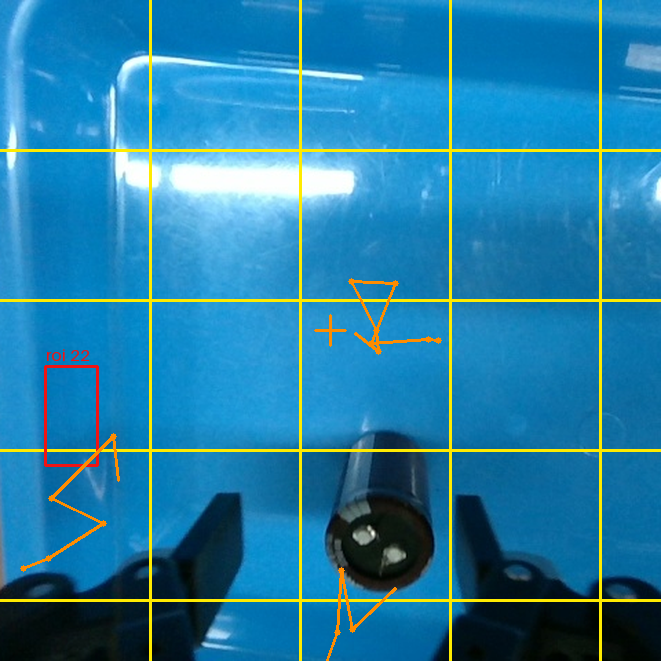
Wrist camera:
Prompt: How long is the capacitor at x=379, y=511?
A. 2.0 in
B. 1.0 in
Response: A

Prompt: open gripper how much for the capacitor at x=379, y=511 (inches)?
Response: 1.1 in

